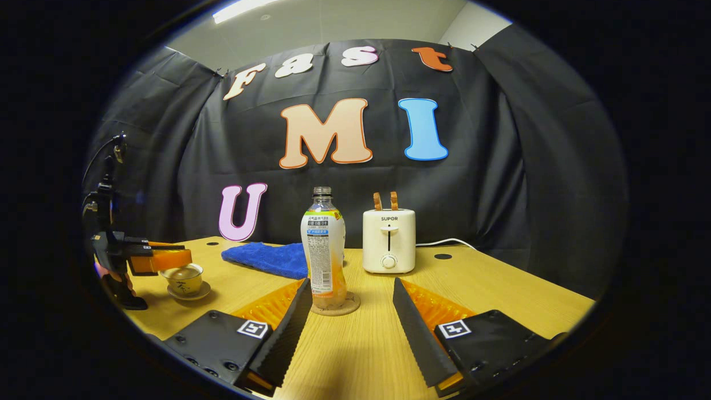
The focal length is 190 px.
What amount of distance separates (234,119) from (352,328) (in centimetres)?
114.3

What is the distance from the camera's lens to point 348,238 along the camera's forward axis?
683 mm

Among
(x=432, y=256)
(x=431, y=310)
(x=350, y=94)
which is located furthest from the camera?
(x=350, y=94)

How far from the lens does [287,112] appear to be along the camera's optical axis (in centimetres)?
71.4

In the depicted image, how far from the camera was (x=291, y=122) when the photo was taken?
2.325 ft

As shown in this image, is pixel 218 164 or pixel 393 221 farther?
pixel 218 164

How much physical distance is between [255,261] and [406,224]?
0.39m

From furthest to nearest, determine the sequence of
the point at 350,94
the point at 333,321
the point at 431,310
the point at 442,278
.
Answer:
the point at 350,94 > the point at 442,278 > the point at 333,321 > the point at 431,310

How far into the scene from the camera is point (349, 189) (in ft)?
2.23

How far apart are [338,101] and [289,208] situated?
1.834 ft

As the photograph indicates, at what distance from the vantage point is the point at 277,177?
717mm

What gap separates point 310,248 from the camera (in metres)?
0.23

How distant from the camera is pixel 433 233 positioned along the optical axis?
24.64 inches

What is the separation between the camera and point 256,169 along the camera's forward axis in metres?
0.73

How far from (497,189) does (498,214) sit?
0.10 m

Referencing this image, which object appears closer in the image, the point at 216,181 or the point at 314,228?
the point at 314,228

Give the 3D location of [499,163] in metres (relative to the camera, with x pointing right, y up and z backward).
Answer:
(0.552, 0.161, -0.532)

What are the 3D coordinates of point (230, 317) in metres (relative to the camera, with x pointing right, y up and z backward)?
(-0.068, -0.072, -0.061)

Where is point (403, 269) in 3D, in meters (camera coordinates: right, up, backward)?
(0.112, -0.182, -0.388)

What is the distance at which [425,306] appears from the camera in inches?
3.76

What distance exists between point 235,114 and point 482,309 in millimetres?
1311

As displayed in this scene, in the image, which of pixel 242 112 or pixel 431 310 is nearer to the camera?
pixel 431 310

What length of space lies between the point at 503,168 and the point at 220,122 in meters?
1.47
